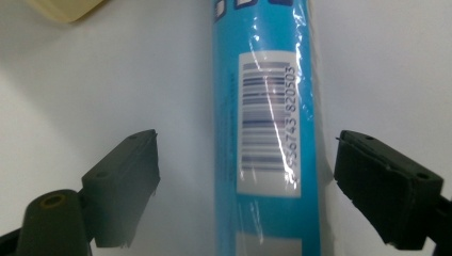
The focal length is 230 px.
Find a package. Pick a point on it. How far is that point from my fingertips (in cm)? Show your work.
Where the fingertips would meet: pixel (243, 141), depth ≈ 11.2 cm
Package: pixel (265, 175), depth ≈ 9.2 cm
Ahead = object depth − fingertip depth = 9.2 − 11.2 = -2.0 cm
Right of the fingertips ≈ 0.7 cm
Down from the fingertips ≈ 1.2 cm
Distance = √(ahead² + right² + down²) = √((-2.0)² + 0.7² + 1.2²) = 2.4 cm
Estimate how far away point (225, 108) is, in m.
0.103
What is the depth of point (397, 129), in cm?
15.3
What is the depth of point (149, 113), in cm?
15.1
